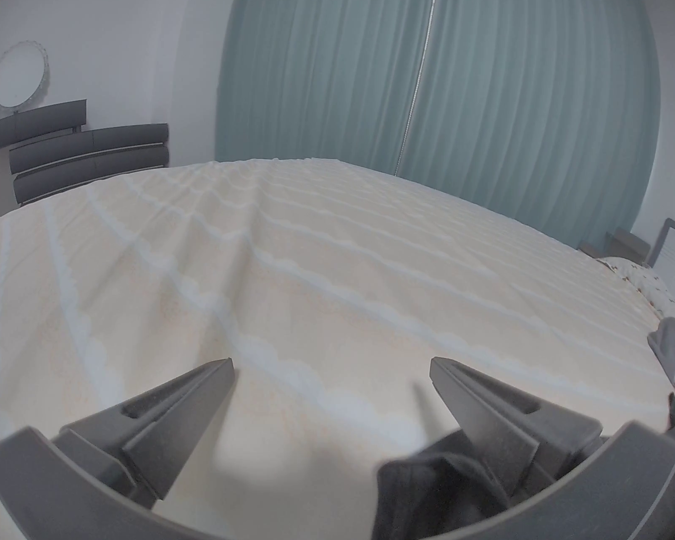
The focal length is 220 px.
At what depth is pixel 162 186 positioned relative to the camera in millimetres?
290

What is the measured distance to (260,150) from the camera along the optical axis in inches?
59.55

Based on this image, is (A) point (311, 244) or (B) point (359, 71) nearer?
(A) point (311, 244)

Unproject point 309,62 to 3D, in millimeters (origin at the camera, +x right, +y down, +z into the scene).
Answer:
(-169, -1342, 1051)

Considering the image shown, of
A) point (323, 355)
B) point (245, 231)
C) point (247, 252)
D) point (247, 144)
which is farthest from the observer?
point (247, 144)

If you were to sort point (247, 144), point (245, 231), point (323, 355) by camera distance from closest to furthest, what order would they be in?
point (323, 355)
point (245, 231)
point (247, 144)

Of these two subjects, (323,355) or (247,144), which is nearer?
(323,355)

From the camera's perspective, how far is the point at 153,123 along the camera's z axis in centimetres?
111.5

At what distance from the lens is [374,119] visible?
1.12 meters

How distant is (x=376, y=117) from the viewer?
1.11 m

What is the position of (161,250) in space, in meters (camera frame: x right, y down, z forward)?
(-0.152, -0.015, 0.155)

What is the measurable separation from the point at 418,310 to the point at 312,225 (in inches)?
6.34

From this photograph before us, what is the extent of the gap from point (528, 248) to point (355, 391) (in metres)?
0.59

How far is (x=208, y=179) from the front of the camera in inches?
14.20

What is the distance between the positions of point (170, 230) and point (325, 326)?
0.19 m

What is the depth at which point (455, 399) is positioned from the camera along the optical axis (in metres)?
0.07

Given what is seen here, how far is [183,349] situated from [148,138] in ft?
6.10

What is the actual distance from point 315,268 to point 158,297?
0.403ft

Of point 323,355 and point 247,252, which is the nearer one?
point 323,355

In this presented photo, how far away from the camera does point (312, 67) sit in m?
1.07

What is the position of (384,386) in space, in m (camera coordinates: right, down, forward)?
(0.026, 0.063, 0.108)

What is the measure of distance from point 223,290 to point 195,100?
2.02 metres

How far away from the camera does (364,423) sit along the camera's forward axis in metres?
0.09
